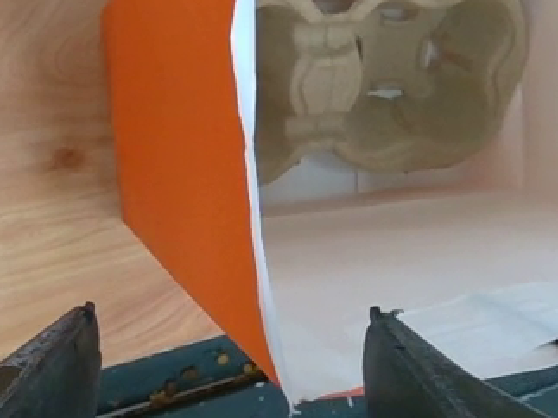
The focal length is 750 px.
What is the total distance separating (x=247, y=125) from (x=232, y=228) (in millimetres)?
30

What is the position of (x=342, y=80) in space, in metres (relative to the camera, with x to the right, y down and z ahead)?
(0.031, -0.064, 0.379)

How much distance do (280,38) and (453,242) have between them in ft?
0.419

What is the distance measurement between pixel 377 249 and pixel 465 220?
0.066 m

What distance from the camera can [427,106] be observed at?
1.390 feet

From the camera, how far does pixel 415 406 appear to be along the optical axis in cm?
10.7

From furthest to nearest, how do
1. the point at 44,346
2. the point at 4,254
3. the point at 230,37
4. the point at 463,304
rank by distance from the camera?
the point at 4,254 → the point at 463,304 → the point at 230,37 → the point at 44,346

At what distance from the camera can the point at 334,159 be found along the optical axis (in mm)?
432

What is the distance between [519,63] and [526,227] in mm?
106

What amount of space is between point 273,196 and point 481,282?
18.9 cm

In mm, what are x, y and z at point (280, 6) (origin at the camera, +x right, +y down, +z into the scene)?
(0, -92, 343)

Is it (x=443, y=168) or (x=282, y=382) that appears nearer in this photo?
(x=282, y=382)

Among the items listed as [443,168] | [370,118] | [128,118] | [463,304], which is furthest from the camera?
[443,168]

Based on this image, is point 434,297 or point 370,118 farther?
point 370,118

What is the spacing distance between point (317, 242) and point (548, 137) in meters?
0.144

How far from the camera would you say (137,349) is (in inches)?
16.02

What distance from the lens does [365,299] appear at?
0.239 metres

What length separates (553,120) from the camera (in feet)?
1.265

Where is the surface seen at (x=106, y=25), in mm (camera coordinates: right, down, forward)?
(-82, -87, 352)

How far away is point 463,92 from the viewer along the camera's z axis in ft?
1.359

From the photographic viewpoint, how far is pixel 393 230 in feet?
1.114

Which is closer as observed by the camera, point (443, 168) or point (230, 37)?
point (230, 37)

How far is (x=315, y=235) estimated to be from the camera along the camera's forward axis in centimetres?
34.5
